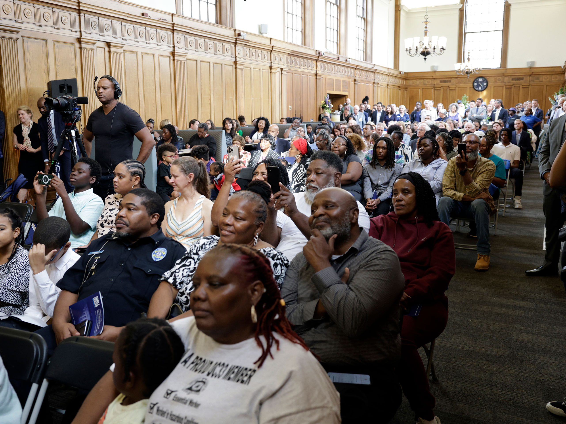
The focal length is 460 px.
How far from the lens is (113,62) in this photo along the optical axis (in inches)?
321

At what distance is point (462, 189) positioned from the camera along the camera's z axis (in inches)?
181

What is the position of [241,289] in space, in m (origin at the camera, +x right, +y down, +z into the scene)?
(-0.11, 0.21, 1.24)

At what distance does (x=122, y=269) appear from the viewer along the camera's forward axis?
2.14m

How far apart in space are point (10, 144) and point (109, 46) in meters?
2.61

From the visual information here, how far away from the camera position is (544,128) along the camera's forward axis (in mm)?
4706

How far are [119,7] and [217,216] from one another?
6967 mm

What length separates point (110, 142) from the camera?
149 inches

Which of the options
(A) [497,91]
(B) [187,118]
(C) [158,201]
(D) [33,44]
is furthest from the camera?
(A) [497,91]

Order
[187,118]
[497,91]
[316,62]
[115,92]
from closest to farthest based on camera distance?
[115,92] → [187,118] → [316,62] → [497,91]

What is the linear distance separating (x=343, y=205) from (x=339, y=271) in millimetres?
268

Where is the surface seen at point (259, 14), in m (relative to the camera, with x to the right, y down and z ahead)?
(-0.62, -5.19, 11.93)

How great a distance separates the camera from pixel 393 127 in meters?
7.25

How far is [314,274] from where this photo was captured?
1678 millimetres

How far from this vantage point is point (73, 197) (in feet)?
10.8

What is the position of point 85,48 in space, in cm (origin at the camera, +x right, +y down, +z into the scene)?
(-332, -274, 758)

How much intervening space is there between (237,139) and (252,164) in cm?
129

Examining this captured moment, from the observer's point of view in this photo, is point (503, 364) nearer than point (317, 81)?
Yes

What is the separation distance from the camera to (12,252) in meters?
2.49

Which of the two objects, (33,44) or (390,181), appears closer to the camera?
(390,181)

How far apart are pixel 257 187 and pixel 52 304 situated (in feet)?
3.92

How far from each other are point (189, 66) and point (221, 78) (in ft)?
3.65
